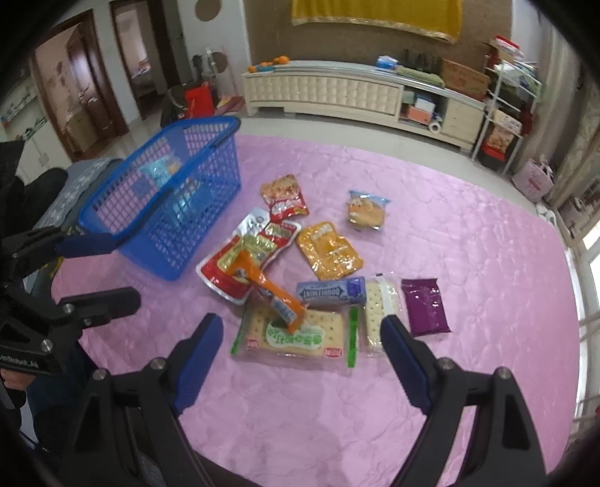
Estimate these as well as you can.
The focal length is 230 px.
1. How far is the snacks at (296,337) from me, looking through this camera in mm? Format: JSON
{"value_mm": 227}
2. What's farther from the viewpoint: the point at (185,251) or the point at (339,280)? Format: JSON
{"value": "point at (185,251)"}
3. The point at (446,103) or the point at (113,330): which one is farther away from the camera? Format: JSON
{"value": "point at (446,103)"}
